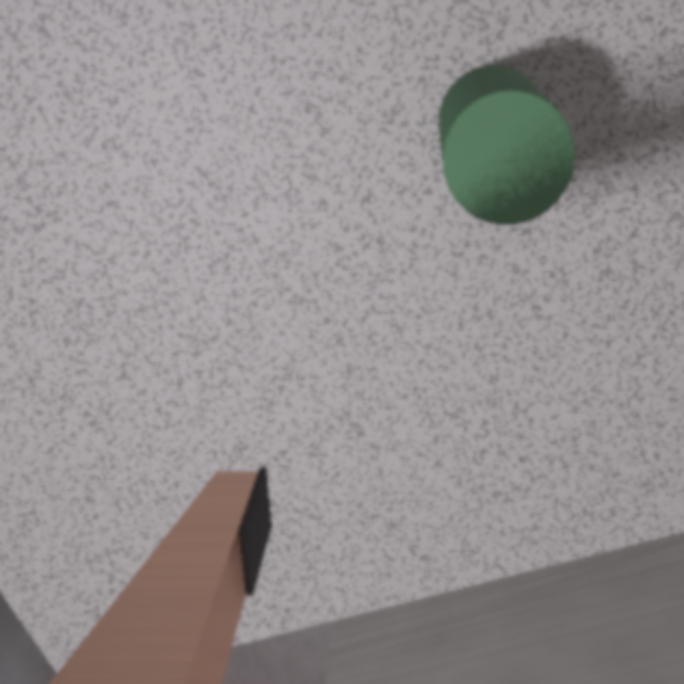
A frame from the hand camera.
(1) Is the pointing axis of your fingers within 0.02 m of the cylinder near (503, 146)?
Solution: no
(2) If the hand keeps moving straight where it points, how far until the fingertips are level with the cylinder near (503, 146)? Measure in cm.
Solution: Around 11.8 cm to go.
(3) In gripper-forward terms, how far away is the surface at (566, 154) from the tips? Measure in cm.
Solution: Close to 11.8 cm.
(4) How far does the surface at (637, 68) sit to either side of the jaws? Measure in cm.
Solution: 6.0 cm right, more or less.
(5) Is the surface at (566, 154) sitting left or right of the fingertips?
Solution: Right, judging by the image.
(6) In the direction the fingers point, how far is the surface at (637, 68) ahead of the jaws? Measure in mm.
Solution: Close to 180 mm.
